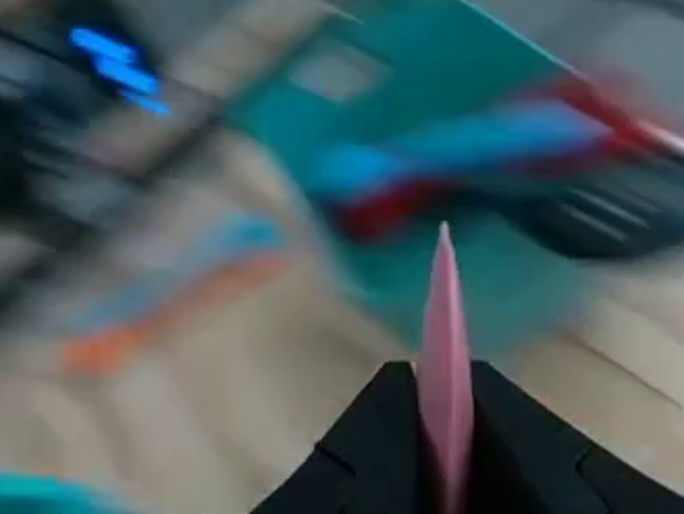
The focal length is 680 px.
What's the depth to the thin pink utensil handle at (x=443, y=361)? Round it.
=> about 9 centimeters
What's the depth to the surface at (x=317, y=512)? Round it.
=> about 6 centimeters
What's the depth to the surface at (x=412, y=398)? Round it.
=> about 9 centimeters
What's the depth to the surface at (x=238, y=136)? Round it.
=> about 69 centimeters
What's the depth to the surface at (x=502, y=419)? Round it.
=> about 8 centimeters
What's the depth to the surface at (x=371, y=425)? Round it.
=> about 8 centimeters
